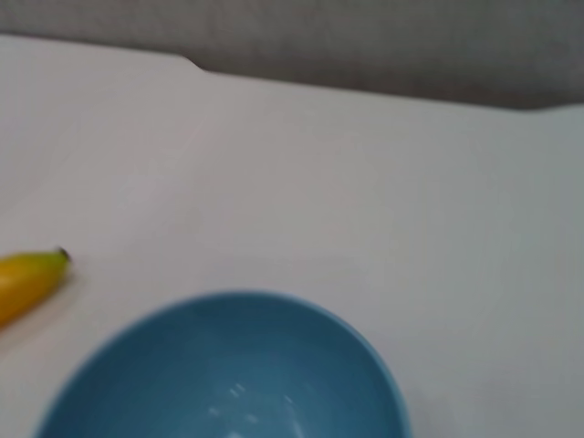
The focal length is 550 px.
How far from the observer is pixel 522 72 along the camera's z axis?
48.2cm

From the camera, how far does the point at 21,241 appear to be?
1.343 feet

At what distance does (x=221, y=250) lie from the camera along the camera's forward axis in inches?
15.05

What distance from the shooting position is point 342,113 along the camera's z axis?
50.4 cm

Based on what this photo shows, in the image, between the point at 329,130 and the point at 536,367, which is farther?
the point at 329,130

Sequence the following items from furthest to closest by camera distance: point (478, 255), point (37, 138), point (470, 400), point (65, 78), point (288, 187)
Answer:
point (65, 78)
point (37, 138)
point (288, 187)
point (478, 255)
point (470, 400)

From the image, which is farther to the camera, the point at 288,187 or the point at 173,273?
the point at 288,187

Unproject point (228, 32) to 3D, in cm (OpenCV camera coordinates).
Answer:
(-7.2, -19.5, 57.7)

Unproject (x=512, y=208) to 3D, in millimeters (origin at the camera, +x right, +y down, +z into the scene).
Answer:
(150, -8, 389)

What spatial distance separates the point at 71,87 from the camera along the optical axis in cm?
59.4

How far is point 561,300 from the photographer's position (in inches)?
12.83

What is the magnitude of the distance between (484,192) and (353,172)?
0.10 m

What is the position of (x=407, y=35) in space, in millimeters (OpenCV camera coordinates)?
(98, -166, 499)

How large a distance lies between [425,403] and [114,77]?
0.48 m

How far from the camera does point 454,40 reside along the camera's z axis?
48.5 cm

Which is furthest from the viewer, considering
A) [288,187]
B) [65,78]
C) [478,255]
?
[65,78]

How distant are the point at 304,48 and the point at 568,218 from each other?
0.30 metres

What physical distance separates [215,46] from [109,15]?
0.446ft

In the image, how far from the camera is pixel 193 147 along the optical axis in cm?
48.5

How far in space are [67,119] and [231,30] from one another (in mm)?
186

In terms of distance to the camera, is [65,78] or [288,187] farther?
[65,78]

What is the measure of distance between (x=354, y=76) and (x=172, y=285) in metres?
0.30

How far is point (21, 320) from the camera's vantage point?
13.80 inches
